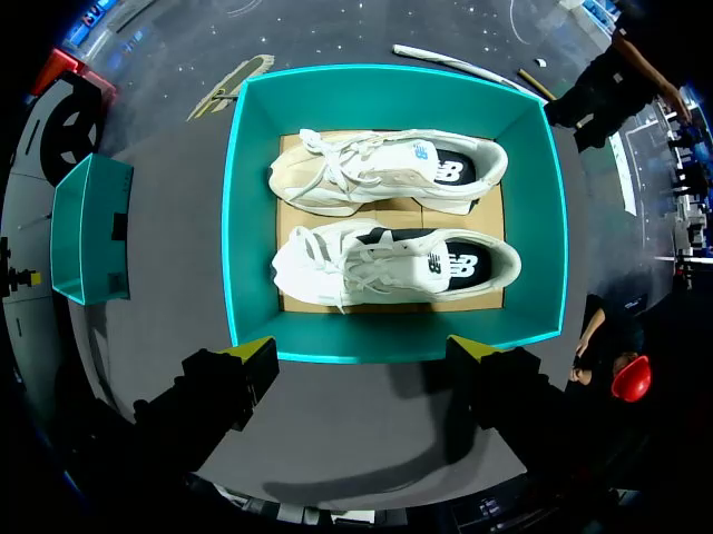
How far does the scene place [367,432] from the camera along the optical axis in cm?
34.6

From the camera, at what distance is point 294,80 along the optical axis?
200 millimetres

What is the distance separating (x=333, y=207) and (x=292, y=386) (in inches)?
11.63

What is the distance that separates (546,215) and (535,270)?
7.6 centimetres

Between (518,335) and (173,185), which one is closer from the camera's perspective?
(518,335)

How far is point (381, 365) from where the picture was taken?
0.341 m

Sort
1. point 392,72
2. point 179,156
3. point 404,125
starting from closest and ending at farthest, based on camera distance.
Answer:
point 392,72 → point 404,125 → point 179,156

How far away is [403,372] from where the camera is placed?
34.2 cm

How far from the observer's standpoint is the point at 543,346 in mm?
342

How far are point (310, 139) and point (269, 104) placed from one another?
8.3 cm

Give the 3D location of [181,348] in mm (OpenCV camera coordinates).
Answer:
(-349, 180, 340)

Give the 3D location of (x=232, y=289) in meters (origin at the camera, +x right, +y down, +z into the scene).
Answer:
(-0.118, 0.031, 0.196)

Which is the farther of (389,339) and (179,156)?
(179,156)

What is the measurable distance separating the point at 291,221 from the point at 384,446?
44.4cm

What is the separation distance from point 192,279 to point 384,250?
1.102 feet

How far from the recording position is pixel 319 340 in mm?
230

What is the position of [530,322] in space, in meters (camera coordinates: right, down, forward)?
(0.224, 0.085, 0.240)

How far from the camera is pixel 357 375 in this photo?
1.121 feet

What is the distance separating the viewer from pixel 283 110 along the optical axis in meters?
0.255

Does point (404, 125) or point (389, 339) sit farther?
point (404, 125)

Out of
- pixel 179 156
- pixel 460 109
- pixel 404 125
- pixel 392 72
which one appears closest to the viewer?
pixel 392 72

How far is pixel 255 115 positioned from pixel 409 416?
1.686 feet

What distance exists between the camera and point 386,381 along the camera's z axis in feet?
1.123
